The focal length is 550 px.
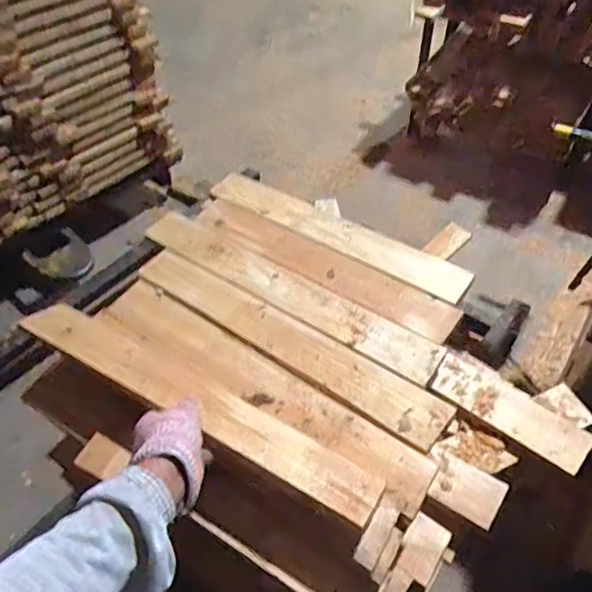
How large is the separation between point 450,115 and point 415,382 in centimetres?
162.6

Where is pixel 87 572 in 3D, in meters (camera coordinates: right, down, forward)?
(-0.163, 0.215, 0.427)

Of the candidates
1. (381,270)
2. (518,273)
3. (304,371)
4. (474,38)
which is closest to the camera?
(304,371)

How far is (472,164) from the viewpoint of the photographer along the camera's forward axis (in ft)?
7.076

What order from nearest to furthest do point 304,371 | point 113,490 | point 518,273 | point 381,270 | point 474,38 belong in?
point 113,490, point 304,371, point 381,270, point 518,273, point 474,38

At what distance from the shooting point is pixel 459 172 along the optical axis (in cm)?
217.2

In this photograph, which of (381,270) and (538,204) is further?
(538,204)

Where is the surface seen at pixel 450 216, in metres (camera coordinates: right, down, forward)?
(0.632, -0.327, 2.241)

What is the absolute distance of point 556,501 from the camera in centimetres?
120.9

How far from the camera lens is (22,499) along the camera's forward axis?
4.535 feet

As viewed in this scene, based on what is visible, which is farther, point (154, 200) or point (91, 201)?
point (154, 200)

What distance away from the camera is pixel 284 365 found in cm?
75.7

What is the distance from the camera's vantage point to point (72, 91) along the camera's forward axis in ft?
5.455

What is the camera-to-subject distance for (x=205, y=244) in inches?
36.54

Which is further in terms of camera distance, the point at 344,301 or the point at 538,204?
the point at 538,204

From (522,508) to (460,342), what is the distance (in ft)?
1.443

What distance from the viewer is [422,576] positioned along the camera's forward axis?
681mm

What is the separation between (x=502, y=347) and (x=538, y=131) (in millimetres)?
1014

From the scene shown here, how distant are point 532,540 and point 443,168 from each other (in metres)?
1.436

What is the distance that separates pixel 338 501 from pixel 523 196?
6.167ft

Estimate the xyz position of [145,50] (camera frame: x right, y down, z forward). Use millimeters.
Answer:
(-493, -805, 1793)

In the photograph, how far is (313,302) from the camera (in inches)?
32.68

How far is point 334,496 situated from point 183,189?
1778 mm
